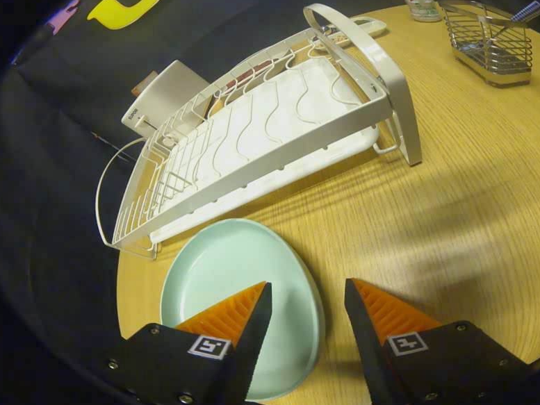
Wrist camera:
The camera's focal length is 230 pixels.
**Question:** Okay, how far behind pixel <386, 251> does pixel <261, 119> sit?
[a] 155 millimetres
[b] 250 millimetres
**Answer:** a

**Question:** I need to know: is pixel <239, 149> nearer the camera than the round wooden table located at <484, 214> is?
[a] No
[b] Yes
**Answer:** a

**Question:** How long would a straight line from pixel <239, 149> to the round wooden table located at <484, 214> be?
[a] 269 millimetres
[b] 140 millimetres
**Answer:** a

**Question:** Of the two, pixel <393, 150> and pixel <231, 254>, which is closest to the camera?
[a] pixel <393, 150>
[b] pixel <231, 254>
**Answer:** a

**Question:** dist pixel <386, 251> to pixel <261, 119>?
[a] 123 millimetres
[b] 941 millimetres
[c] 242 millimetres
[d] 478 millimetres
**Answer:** c

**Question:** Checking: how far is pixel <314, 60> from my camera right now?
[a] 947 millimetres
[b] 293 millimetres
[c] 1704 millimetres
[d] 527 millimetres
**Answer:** b

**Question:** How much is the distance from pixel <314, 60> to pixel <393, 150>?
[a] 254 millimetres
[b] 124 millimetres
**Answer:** a

